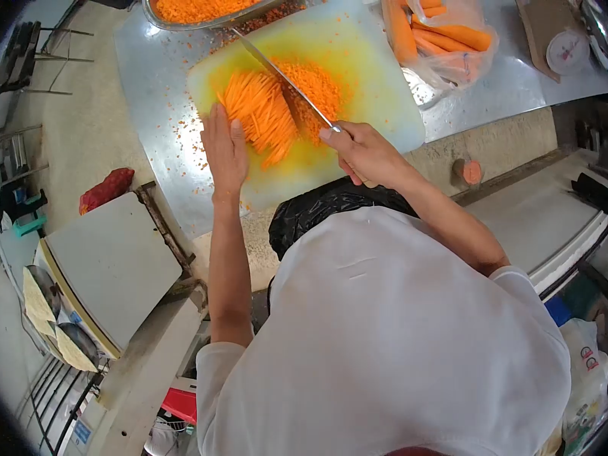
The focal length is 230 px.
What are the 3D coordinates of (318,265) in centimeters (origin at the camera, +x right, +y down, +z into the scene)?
(1.8, 4.7, 29.0)

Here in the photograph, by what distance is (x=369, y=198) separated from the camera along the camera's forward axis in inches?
15.48

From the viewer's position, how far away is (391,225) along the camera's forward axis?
12.02 inches

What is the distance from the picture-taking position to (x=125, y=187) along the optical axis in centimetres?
122.6

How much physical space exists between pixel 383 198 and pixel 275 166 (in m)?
0.208

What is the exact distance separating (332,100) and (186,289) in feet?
4.957

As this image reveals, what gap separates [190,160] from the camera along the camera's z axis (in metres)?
0.467

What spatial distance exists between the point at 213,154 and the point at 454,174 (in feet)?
4.581

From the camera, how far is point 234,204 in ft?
1.250

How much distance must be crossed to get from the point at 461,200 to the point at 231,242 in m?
1.403

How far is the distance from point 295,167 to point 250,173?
3.53 inches

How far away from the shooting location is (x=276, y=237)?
0.510 metres

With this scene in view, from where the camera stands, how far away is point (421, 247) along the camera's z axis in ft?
0.841

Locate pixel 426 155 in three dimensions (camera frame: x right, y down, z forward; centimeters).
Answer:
(72.7, -42.6, 120.5)

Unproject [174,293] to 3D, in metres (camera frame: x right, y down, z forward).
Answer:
(-0.830, 0.425, 1.284)

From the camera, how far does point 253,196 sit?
0.461 metres

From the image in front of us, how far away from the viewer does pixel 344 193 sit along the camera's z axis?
0.400 m
